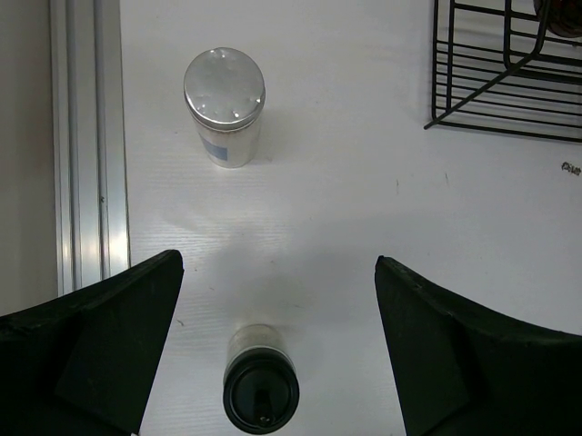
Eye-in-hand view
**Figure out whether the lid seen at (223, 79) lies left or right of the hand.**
left

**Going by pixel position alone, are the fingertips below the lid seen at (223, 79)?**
yes

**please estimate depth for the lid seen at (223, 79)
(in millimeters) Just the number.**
249

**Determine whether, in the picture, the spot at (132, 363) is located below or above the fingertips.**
below

